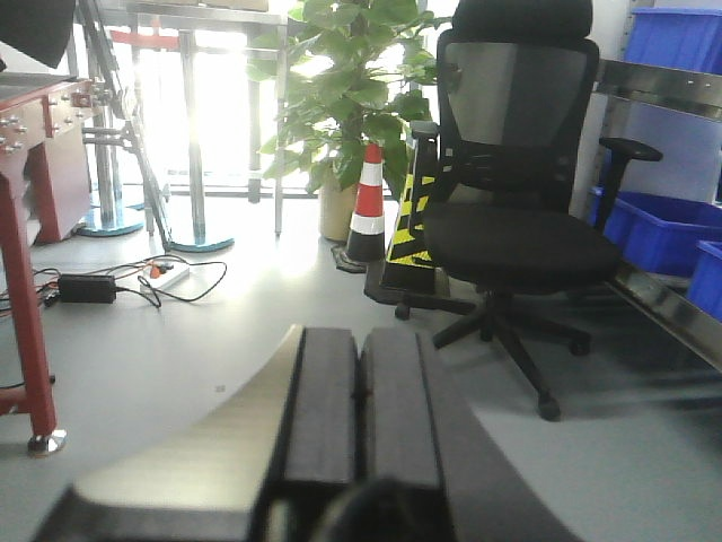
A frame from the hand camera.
Compare the spot at (x=284, y=203) with the green plant at (x=349, y=90): which one is closer to the camera? Use a full sentence.
Looking at the spot at (x=284, y=203) and the green plant at (x=349, y=90), what sits nearer the lens is the green plant at (x=349, y=90).
From the camera's point of view, is the red-white cone at (x=368, y=203) more than 4 m away?
no
In this picture, how far from the camera is the spot at (x=223, y=387) in m? Use a full sentence.
Relative to the camera, the spot at (x=223, y=387) sits at a depth of 1.49 m.
Say the depth of the spot at (x=580, y=259). (Unit: m) Use a full sentence.
From the viewpoint of this photo, the spot at (x=580, y=259) is 1.36 m away.
Answer this for the image: the spot at (x=89, y=298) closer to the camera than the spot at (x=143, y=456)?
no
Depth reading at the spot at (x=421, y=107) in m? Use a full sentence.
The spot at (x=421, y=107) lies at roughly 2.10 m from the camera.
